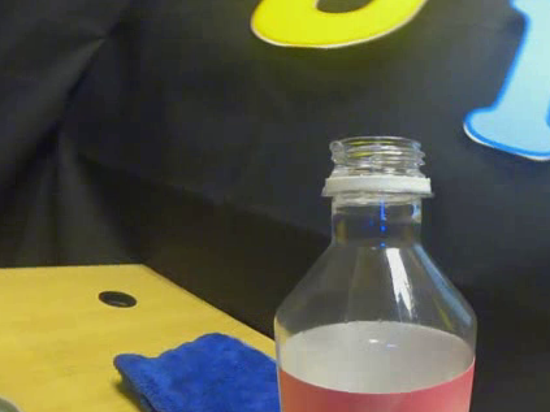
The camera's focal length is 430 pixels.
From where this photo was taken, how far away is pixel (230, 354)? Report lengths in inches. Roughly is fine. Around 16 in.
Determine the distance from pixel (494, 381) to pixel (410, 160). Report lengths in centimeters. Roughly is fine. Estimated: 42 cm.
